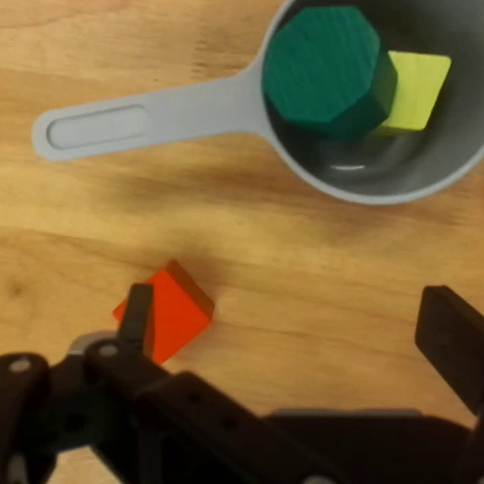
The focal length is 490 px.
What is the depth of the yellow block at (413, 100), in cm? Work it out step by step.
Physical size ≈ 2.8 cm
Endpoints: (409, 131), (420, 53)
Size in the image = √((420 − 409)² + (131 − 53)²) = 79 px
Distance from the camera = focal length × physical size ÷ size in the image = 490 × 2.8 ÷ 79 = 17.4 cm
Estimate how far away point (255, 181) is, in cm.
23.4
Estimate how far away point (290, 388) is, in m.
0.246
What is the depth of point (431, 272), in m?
0.231
